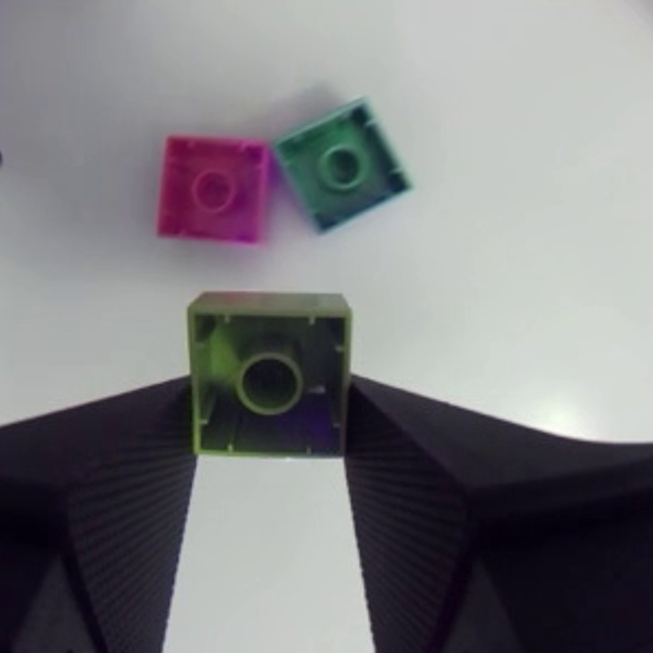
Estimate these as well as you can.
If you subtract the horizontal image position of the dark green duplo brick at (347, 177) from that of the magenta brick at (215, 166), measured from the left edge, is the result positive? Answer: no
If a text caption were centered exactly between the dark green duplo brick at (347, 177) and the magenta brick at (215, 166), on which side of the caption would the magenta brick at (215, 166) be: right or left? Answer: left
